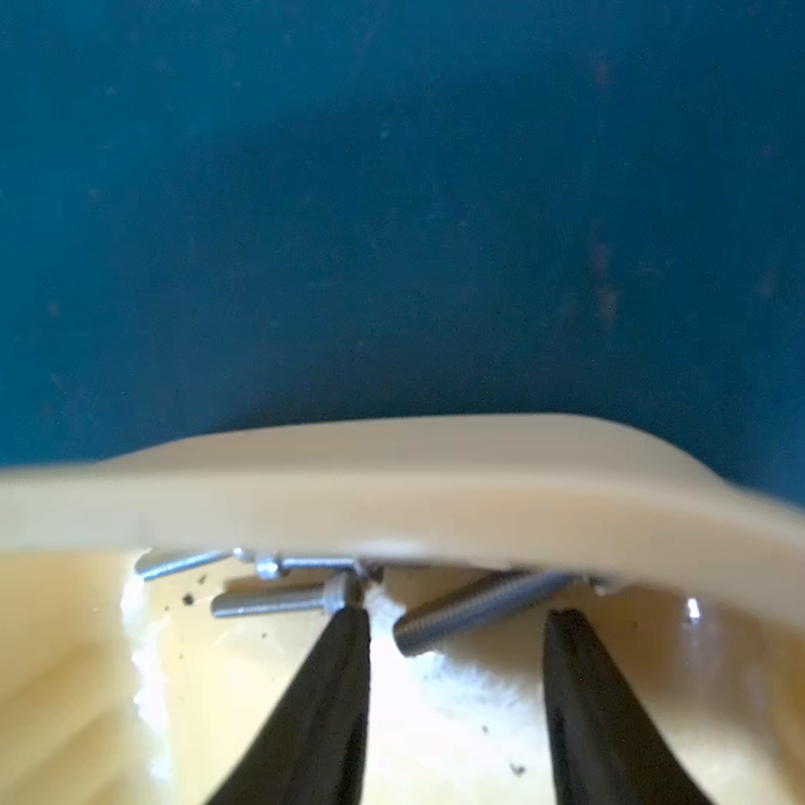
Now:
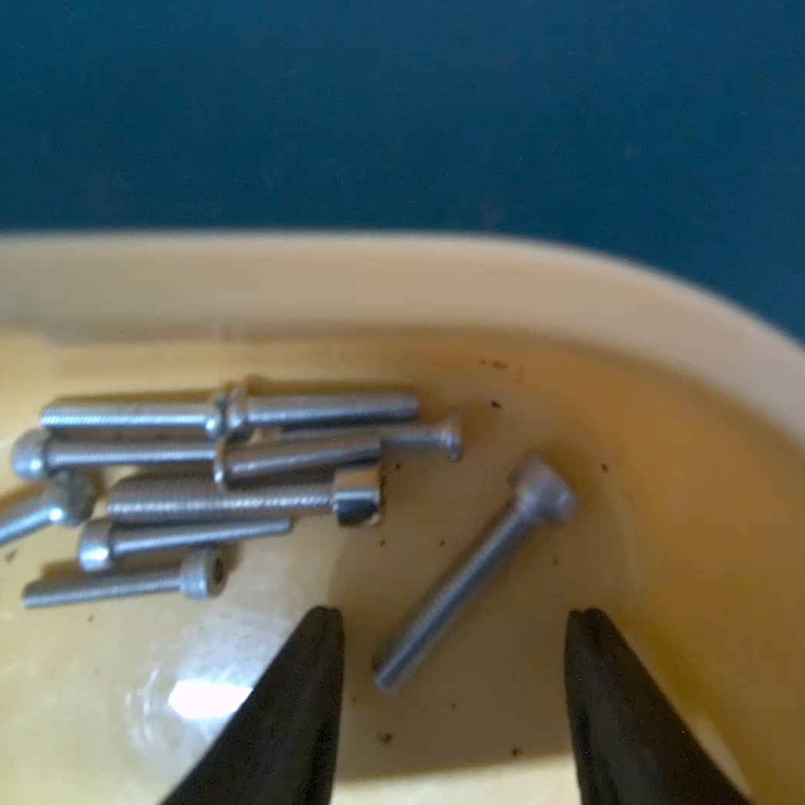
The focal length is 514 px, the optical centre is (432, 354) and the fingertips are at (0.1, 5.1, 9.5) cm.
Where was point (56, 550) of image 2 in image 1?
[234, 571]
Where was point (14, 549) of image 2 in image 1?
[204, 573]
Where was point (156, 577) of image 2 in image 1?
[307, 596]
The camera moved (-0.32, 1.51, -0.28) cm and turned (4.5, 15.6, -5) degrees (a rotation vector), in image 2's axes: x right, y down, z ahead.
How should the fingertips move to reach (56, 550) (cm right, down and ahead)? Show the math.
Match in image 1: (234, 571)
Lens distortion: small
Without the rotation = (234, 571) rotated by (-4.5, -15.6, 5) degrees = (10, 634)
Disparity in y = 634 - 550 = 84 px
Pixels from centre = 634 - 354 = 280 px
Depth = (focal length * move down - pixels from centre * move ahead) / disparity = (514 * 1.51 - 280 * (-0.28)) / 84 = (776.14 - (-78.4)) / 84 = 854.54 / 84 = 10.2 cm
Right of the camera ≈ -7.5 cm
Down from the camera ≈ 3.6 cm
Offset = (right, down, depth) - fingertips = (-7.5, 3.6, 10.2) - (0.1, 5.1, 9.5) = (-7.6, -1.5, 0.7) cm
Would the fingertips close on that exact spot? no
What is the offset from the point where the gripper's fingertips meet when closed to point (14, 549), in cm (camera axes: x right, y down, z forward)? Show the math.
Match in image 1: (204, 573)
Lens distortion: small
Without the rotation = (204, 573) rotated by (-4.5, -15.6, 5) degrees = (-34, 639)
Disparity in y = 639 - 549 = 90 px
Pixels from centre = 639 - 354 = 285 px
Depth = (focal length * move down - pixels from centre * move ahead) / disparity = (514 * 1.51 - 285 * (-0.28)) / 90 = (776.14 - (-79.8)) / 90 = 855.94 / 90 = 9.5 cm
Right of the camera ≈ -7.8 cm
Down from the camera ≈ 3.4 cm
Offset = (right, down, depth) - fingertips = (-7.8, 3.4, 9.5) - (0.1, 5.1, 9.5) = (-7.9, -1.7, 0.0) cm
Would the fingertips close on that exact spot? no
